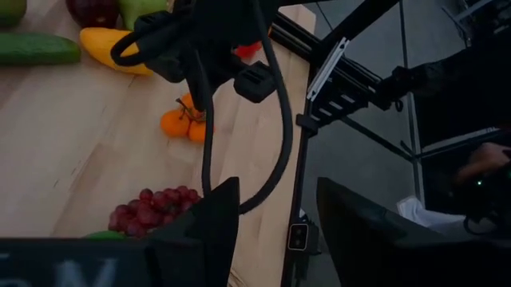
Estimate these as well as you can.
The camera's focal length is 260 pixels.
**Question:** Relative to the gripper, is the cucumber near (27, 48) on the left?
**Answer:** Yes.

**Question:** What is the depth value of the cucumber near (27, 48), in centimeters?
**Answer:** Approx. 32.2 cm.

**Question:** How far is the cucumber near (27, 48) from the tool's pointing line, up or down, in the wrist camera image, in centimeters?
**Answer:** 6.1 cm up.

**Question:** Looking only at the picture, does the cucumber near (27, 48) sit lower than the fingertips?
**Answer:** No.

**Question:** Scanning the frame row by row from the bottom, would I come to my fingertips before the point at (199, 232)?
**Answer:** No.

